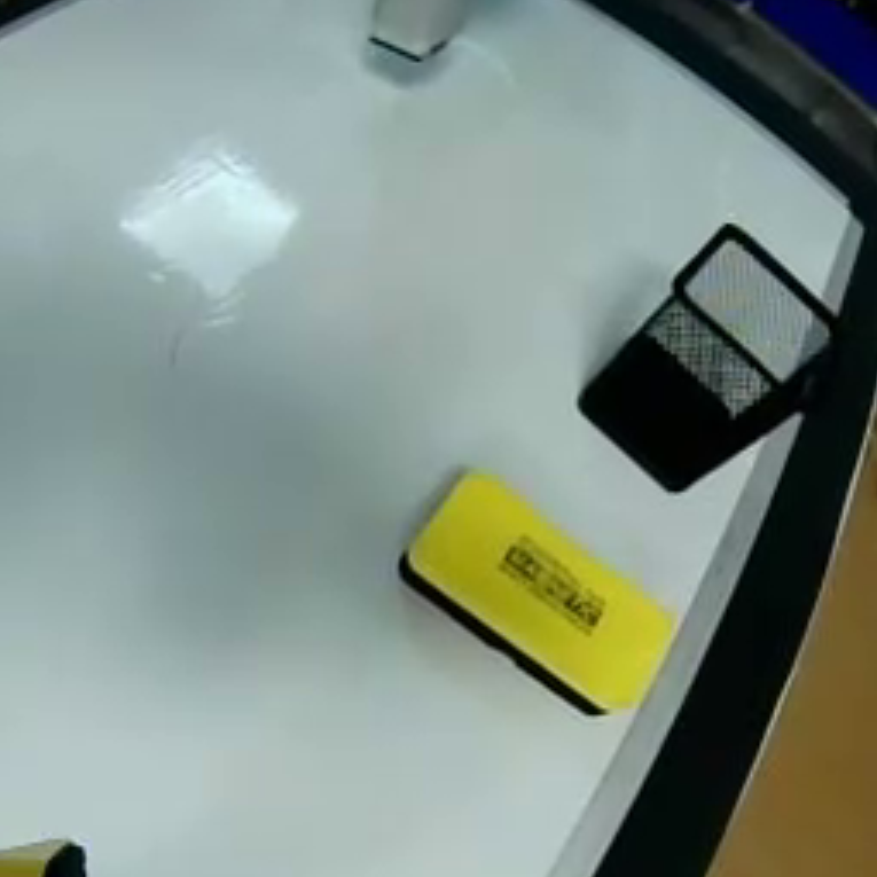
Q: How long is the yellow eraser at x=490, y=562, as best you can tell?
1: 0.182 metres 2: 0.109 metres
A: 2
